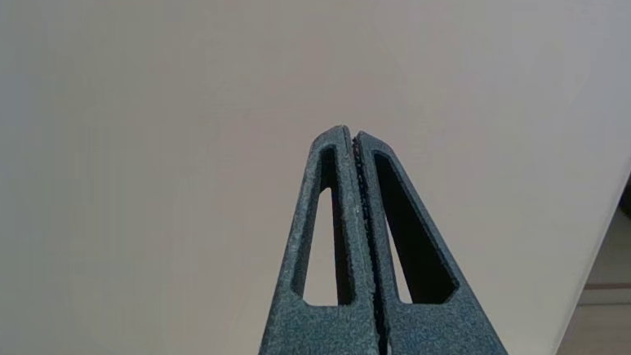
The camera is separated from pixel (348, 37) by 20.7 inches.
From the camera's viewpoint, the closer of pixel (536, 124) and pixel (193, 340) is pixel (536, 124).
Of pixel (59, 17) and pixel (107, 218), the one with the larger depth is pixel (107, 218).
